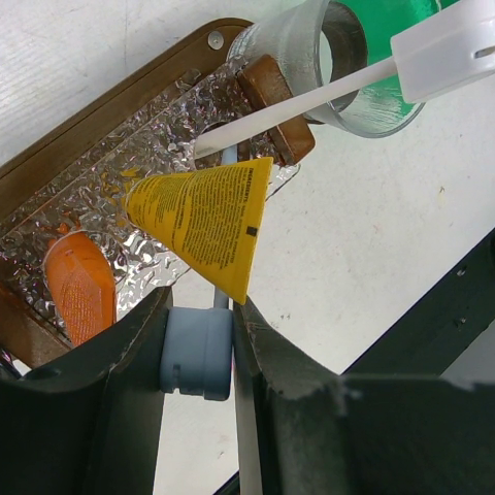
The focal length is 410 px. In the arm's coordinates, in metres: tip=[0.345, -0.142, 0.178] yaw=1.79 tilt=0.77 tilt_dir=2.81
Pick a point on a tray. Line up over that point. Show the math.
Tray: pixel (41, 175)
Where the gripper would land: (144, 253)
Gap right in the picture ≈ -0.044 m
Gap up in the picture ≈ 0.037 m
Picture right, in the arm's axes = (cos(yaw), sin(yaw)) = (cos(1.79), sin(1.79)) = (-0.217, 0.976)
Picture up, in the arm's axes = (-sin(yaw), cos(yaw)) = (-0.976, -0.217)
Move = gap right * picture right + gap up * picture up = -0.044 * (-0.217, 0.976) + 0.037 * (-0.976, -0.217) = (-0.027, -0.051) m
Target = tip + move = (0.345, -0.142) + (-0.027, -0.051) = (0.318, -0.193) m
Length of the move = sqrt((-0.027)^2 + (-0.051)^2) = 0.058 m
Lined up to begin with (within 0.02 m)? 0.058 >= 0.02, so no
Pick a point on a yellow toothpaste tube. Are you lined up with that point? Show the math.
Yellow toothpaste tube: pixel (206, 222)
Where the gripper would land: (144, 253)
Gap right in the picture ≈ 0.004 m
Gap up in the picture ≈ 0.028 m
Picture right, in the arm's axes = (cos(yaw), sin(yaw)) = (cos(1.79), sin(1.79)) = (-0.217, 0.976)
Picture up, in the arm's axes = (-sin(yaw), cos(yaw)) = (-0.976, -0.217)
Move = gap right * picture right + gap up * picture up = 0.004 * (-0.217, 0.976) + 0.028 * (-0.976, -0.217) = (-0.028, -0.002) m
Target = tip + move = (0.345, -0.142) + (-0.028, -0.002) = (0.317, -0.144) m
Length of the move = sqrt((-0.028)^2 + (-0.002)^2) = 0.028 m
Lined up (within 0.02 m)? 0.028 >= 0.02, so no
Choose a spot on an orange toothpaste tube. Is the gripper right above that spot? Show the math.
Orange toothpaste tube: pixel (79, 290)
Where the gripper would land: (144, 253)
Gap right in the picture ≈ -0.041 m
Gap up in the picture ≈ 0.008 m, after correcting for the viewing angle (in raw pixels, the point is below the landing spot)
Picture right, in the arm's axes = (cos(yaw), sin(yaw)) = (cos(1.79), sin(1.79)) = (-0.217, 0.976)
Picture up, in the arm's axes = (-sin(yaw), cos(yaw)) = (-0.976, -0.217)
Move = gap right * picture right + gap up * picture up = -0.041 * (-0.217, 0.976) + 0.008 * (-0.976, -0.217) = (0.001, -0.042) m
Target = tip + move = (0.345, -0.142) + (0.001, -0.042) = (0.346, -0.184) m
Length of the move = sqrt(0.001^2 + (-0.042)^2) = 0.042 m
Lined up (within 0.02 m)? 0.042 >= 0.02, so no
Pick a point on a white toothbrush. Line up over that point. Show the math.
White toothbrush: pixel (320, 93)
Where the gripper would land: (144, 253)
Gap right in the picture ≈ 0.067 m
Gap up in the picture ≈ 0.077 m
Picture right, in the arm's axes = (cos(yaw), sin(yaw)) = (cos(1.79), sin(1.79)) = (-0.217, 0.976)
Picture up, in the arm's axes = (-sin(yaw), cos(yaw)) = (-0.976, -0.217)
Move = gap right * picture right + gap up * picture up = 0.067 * (-0.217, 0.976) + 0.077 * (-0.976, -0.217) = (-0.090, 0.049) m
Target = tip + move = (0.345, -0.142) + (-0.090, 0.049) = (0.255, -0.093) m
Length of the move = sqrt((-0.090)^2 + 0.049^2) = 0.102 m
Lined up to begin with (within 0.02 m)? 0.102 >= 0.02, so no
